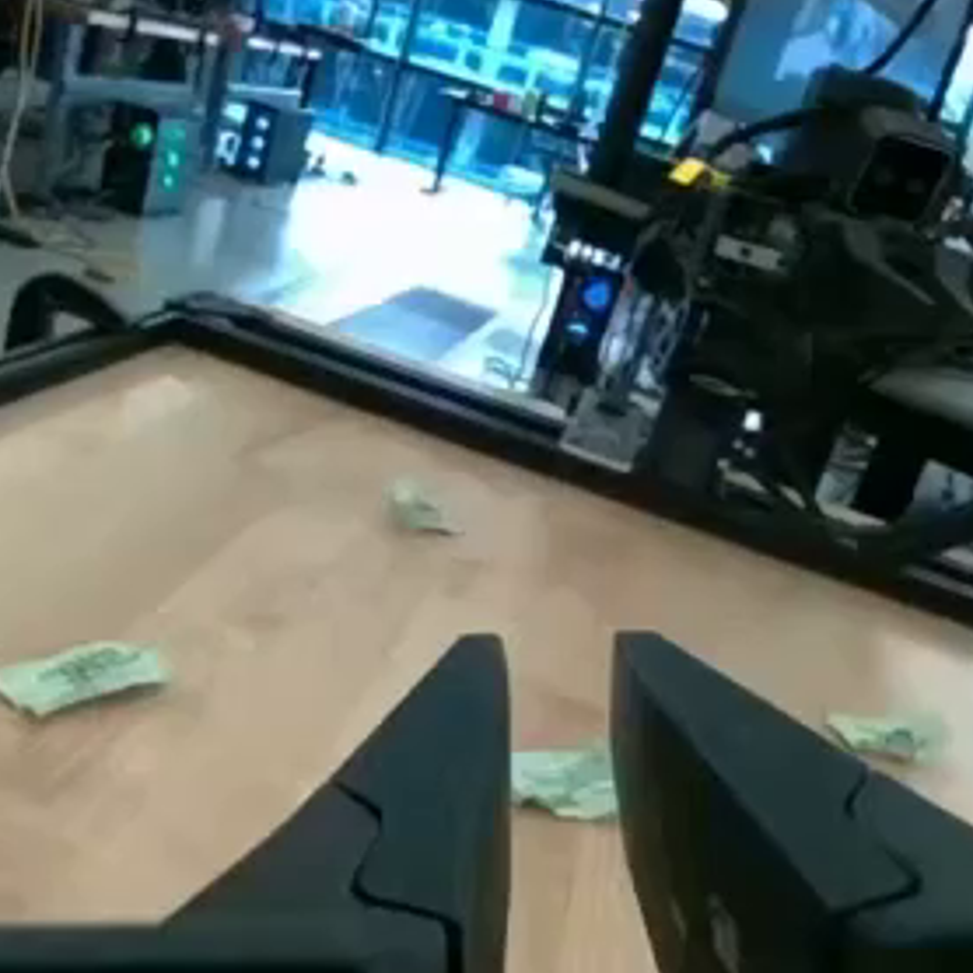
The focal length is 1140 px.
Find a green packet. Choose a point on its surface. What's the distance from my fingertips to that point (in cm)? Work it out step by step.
Where the fingertips would meet: at (552, 669), depth ≈ 11.0 cm
Green packet: at (43, 684), depth ≈ 39.1 cm
Ahead = object depth - fingertip depth = 39.1 - 11.0 = 28.1 cm
Right of the fingertips ≈ -14.9 cm
Down from the fingertips ≈ 5.4 cm
Distance = √(ahead² + right² + down²) = √(28.1² + (-14.9)² + 5.4²) = 32.3 cm
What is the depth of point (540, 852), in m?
0.387
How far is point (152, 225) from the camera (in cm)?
446.9
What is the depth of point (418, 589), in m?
0.549
